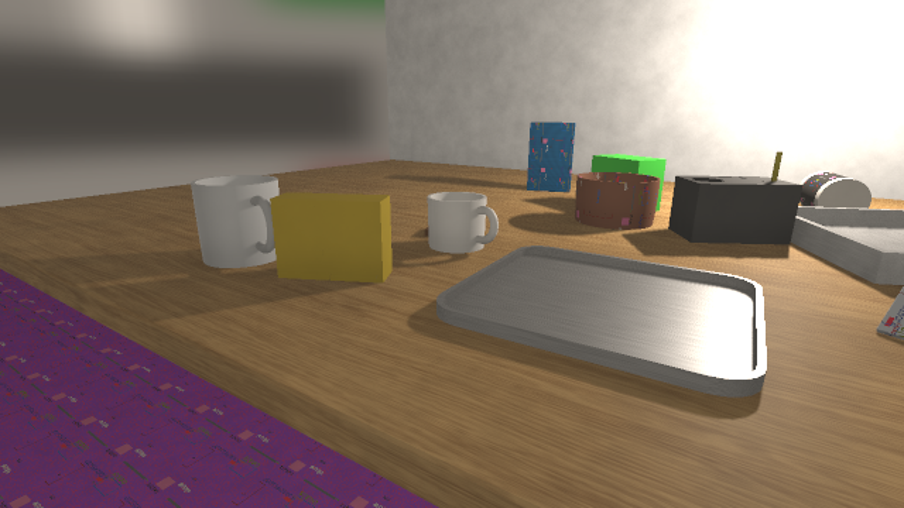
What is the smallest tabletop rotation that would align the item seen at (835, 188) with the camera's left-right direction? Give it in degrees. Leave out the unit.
70
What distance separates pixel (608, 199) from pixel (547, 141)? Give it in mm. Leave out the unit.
344
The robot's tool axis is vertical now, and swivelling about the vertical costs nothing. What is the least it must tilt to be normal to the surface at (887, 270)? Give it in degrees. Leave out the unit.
90
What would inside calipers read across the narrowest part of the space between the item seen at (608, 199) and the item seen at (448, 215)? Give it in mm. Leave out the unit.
193
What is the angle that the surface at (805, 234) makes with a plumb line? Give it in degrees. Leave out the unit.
0
